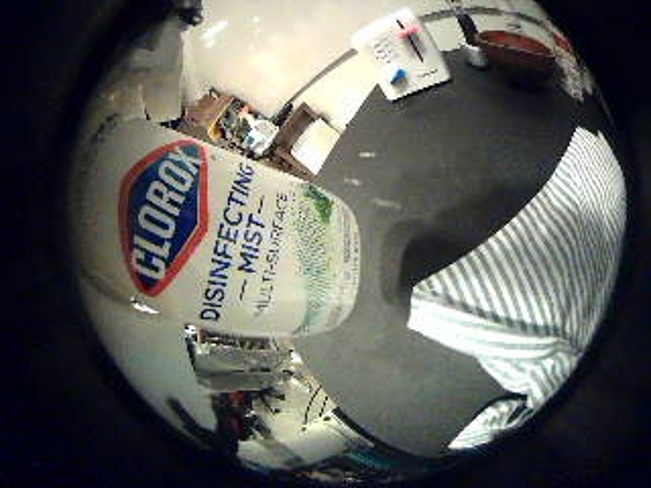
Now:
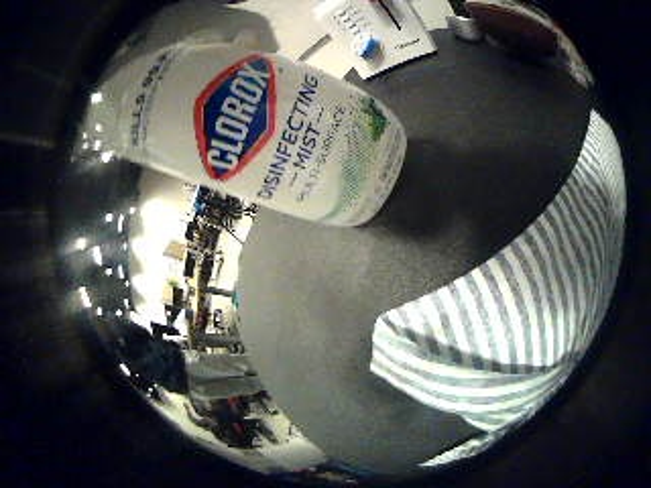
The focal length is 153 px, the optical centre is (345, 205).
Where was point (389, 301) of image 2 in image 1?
[420, 274]
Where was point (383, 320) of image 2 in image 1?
[417, 286]
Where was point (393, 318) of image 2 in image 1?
[423, 284]
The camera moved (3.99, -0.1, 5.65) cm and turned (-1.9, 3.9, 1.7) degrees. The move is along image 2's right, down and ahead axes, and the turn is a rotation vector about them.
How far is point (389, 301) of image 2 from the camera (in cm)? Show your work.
Match in image 1: (420, 274)
Lens distortion: too large to triangulate
Depth by eye: about 9.2 cm
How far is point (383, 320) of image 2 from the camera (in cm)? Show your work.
Match in image 1: (417, 286)
Lens distortion: too large to triangulate
Depth by eye: about 8.4 cm
